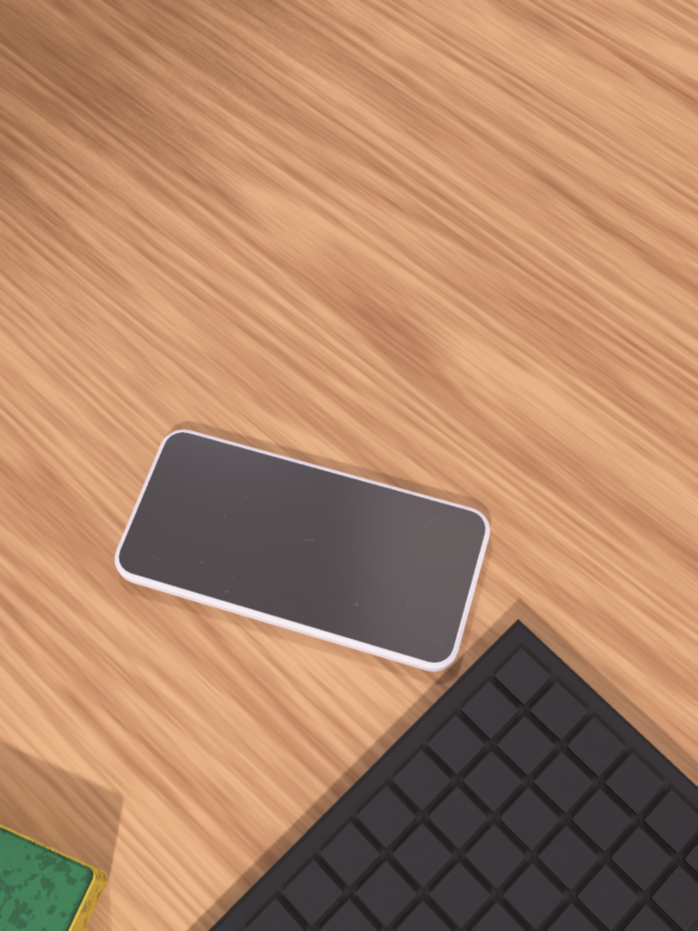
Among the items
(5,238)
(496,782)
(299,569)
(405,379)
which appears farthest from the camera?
(5,238)

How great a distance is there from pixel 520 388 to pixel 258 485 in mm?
129

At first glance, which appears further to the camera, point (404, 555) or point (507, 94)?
point (507, 94)

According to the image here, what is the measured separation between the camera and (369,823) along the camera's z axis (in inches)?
15.82

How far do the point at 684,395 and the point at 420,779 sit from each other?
0.21 m

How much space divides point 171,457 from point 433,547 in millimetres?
122

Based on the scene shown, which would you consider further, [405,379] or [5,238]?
[5,238]

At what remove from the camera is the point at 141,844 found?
1.366 ft

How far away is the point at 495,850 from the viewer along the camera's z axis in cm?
39.7

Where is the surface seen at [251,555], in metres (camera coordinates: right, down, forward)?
(-0.041, 0.038, 0.455)

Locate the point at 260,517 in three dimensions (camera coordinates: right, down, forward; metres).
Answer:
(-0.038, 0.023, 0.462)

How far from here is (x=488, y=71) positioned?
0.57m

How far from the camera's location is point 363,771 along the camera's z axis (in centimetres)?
42.6

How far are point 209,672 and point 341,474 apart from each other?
10.2 cm

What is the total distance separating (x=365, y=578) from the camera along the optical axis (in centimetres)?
45.0

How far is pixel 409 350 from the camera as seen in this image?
504 mm

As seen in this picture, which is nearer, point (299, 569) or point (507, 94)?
point (299, 569)

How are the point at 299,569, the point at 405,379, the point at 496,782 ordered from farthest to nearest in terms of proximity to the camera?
1. the point at 405,379
2. the point at 299,569
3. the point at 496,782

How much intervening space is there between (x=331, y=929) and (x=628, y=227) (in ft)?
1.15

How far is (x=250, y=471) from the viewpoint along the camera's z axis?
0.47 m

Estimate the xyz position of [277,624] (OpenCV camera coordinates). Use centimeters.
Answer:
(-3.0, 6.6, 44.6)

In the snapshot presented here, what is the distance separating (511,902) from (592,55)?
0.43 m

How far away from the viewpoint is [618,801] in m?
0.41
